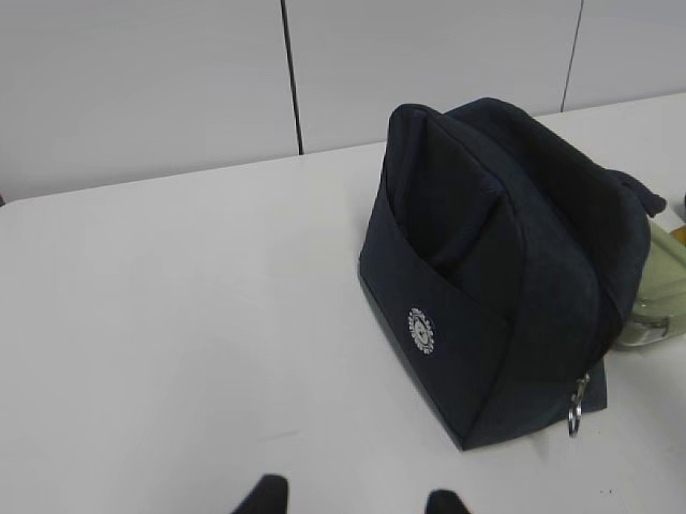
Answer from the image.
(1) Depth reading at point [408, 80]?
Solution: About 59.1 centimeters.
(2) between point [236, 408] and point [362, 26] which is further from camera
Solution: Point [362, 26].
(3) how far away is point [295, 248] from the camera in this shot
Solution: About 50.4 centimeters.
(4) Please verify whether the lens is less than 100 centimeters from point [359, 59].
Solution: Yes.
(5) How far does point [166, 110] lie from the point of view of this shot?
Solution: About 54.5 centimeters.
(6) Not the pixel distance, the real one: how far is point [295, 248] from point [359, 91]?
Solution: About 20.2 centimeters.
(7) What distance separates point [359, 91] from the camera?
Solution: About 58.4 centimeters.
